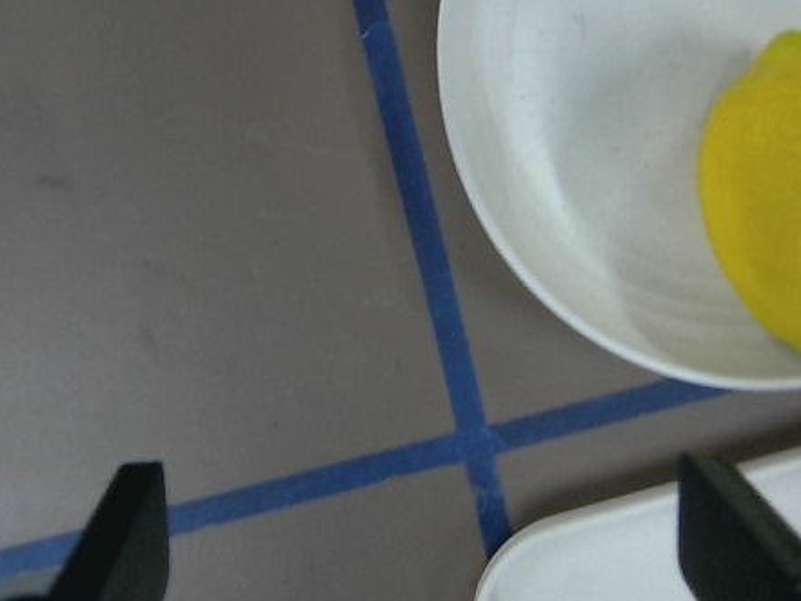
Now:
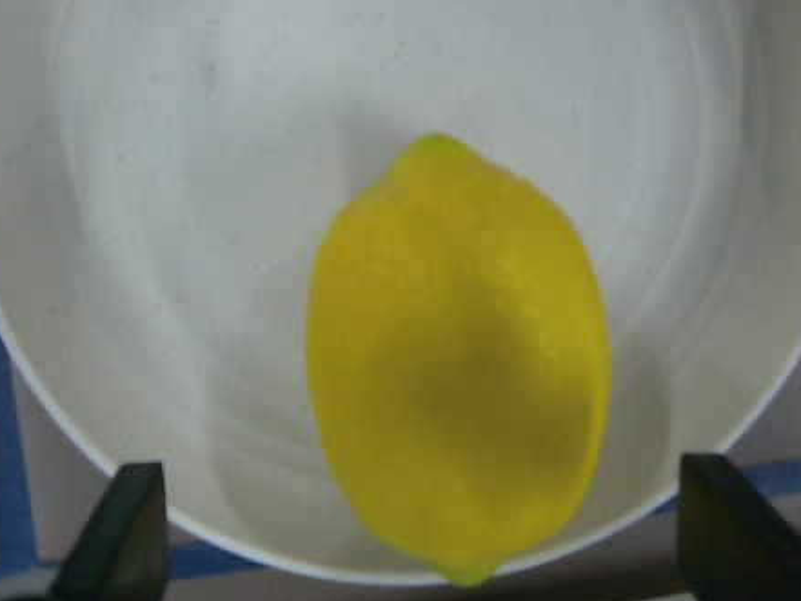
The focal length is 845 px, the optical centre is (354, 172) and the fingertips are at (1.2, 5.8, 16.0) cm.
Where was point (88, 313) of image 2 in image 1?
[520, 216]
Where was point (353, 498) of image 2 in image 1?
[762, 316]
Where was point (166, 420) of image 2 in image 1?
[588, 290]
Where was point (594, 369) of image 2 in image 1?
out of view
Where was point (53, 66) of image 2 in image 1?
[476, 33]
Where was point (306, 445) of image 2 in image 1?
[692, 301]
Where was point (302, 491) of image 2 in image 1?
[698, 334]
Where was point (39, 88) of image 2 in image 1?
[470, 50]
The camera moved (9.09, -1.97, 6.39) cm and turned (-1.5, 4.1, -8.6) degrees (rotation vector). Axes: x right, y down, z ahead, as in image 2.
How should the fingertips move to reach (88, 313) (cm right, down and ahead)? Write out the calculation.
Same point in image 1: (520, 216)
Lens distortion: small
With the camera's turn undone = (520, 216) rotated by (1.5, -4.1, 8.6) degrees = (451, 213)
Parallax in x = 451 - 88 = 363 px
Pixels from centre = 451 - 354 = 97 px
Depth = (focal length * move right - pixels from centre * move ahead) / parallax = (845 * 9.09 - 97 * 6.39) / 363 = (7681.05 - 619.83) / 363 = 7061.22 / 363 = 19.5 cm
Right of the camera = (x - centre x) * depth / focal length = (88 - 354) * 19.5 / 845 = -6.1 cm
Down from the camera = (y - centre y) * depth / focal length = (313 - 172) * 19.5 / 845 = 3.3 cm
From the fingertips = (right, down, depth) - fingertips = (-6.1, 3.3, 19.5) - (1.2, 5.8, 16.0) = (-7.3, -2.5, 3.5) cm
Is that point where the fingertips would close? no
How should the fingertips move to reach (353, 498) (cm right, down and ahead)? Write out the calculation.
Same point in image 1: (762, 316)
Lens distortion: small
With the camera's turn undone = (762, 316) rotated by (1.5, -4.1, 8.6) degrees = (665, 342)
Parallax in x = 665 - 353 = 312 px
Pixels from centre = 665 - 354 = 311 px
Depth = (focal length * move right - pixels from centre * move ahead) / parallax = (845 * 9.09 - 311 * 6.39) / 312 = (7681.05 - 1987.29) / 312 = 5693.76 / 312 = 18.2 cm
Right of the camera = (x - centre x) * depth / focal length = (353 - 354) * 18.2 / 845 = 0.0 cm
Down from the camera = (y - centre y) * depth / focal length = (498 - 172) * 18.2 / 845 = 7.0 cm
From the fingertips = (right, down, depth) - fingertips = (0.0, 7.0, 18.2) - (1.2, 5.8, 16.0) = (-1.2, 1.2, 2.2) cm
Is that point where the fingertips would close? no
